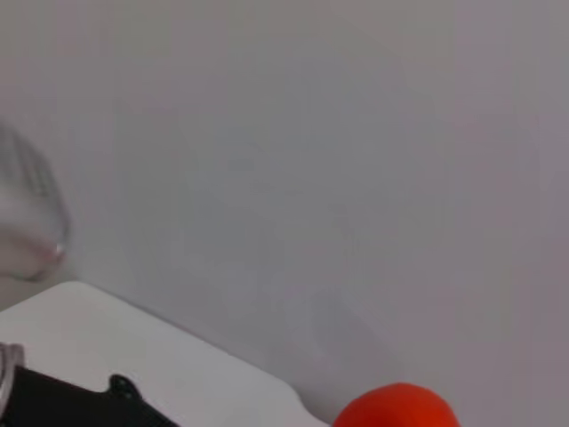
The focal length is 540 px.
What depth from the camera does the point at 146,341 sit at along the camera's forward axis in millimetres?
651

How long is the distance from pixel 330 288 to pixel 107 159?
12.10 inches

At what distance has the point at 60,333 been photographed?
2.147ft

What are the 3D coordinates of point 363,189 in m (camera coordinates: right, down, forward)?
(0.062, -0.022, 0.461)

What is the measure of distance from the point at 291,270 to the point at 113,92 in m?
0.274

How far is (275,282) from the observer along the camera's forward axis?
0.557 m

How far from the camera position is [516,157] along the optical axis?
38.3cm

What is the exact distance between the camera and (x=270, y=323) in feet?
1.910

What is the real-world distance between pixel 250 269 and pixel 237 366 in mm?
128

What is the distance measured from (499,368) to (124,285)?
1.530ft

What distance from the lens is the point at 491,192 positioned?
0.401m

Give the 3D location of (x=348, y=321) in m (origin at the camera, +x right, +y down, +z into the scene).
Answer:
(0.056, 0.103, 0.521)

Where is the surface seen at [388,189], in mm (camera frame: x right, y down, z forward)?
(81, -21, 447)

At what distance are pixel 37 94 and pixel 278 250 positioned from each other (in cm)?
36.5

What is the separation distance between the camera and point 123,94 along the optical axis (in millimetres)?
580

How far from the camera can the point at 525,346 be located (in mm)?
428

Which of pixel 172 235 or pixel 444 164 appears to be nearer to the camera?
pixel 444 164

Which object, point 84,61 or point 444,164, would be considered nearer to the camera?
point 444,164

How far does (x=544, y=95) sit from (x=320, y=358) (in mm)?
332

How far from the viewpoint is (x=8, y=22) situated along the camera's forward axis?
63.7 cm

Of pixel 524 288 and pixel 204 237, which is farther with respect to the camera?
pixel 204 237
